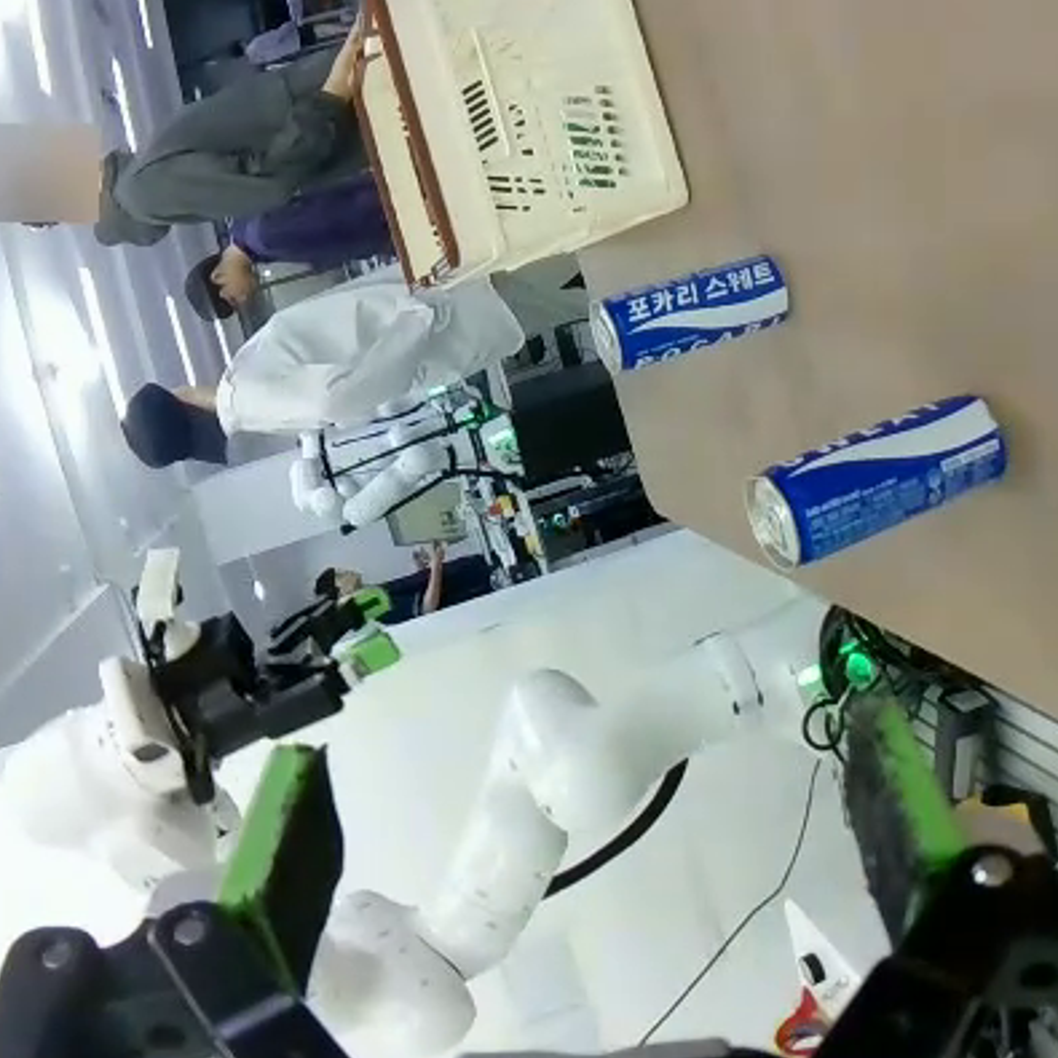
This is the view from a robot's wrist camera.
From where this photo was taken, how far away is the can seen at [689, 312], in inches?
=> 25.3 in.
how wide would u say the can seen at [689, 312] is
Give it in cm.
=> 4.8 cm.
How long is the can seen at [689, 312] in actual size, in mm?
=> 139 mm.
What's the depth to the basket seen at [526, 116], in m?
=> 0.716 m.
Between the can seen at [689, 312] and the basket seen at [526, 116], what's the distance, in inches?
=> 8.7 in.
